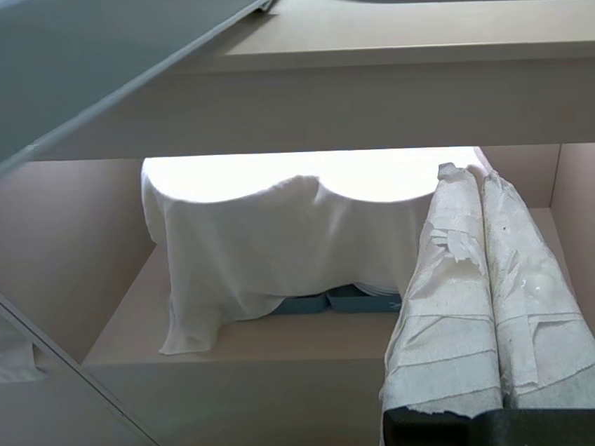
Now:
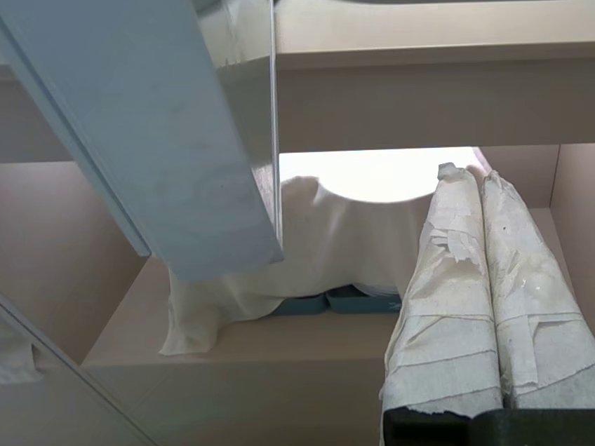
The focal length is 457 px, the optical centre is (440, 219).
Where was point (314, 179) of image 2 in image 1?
[315, 178]
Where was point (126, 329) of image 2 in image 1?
[127, 328]
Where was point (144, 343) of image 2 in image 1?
[145, 343]
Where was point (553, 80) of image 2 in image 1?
[555, 79]
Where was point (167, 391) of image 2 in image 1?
[167, 390]
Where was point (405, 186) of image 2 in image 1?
[405, 184]
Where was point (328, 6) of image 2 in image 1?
[329, 5]
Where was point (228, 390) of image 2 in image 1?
[228, 390]
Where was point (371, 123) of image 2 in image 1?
[371, 123]
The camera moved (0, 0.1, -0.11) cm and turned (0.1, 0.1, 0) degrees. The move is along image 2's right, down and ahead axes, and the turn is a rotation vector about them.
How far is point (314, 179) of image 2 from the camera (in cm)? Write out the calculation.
In image 1: (315, 178)
Lens distortion: small
Corrected for the turn = (315, 178) rotated by (-0.1, -0.1, 0) degrees = (314, 179)
Disparity in x = 314 - 314 = 0 px, too small to triangulate
Depth ~ 64.5 cm
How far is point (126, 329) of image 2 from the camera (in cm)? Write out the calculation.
In image 1: (127, 328)
Lens distortion: small
Corrected for the turn = (127, 328) rotated by (-0.1, -0.1, 0) degrees = (126, 329)
Disparity in x = 126 - 126 = 0 px, too small to triangulate
Depth ~ 76.9 cm
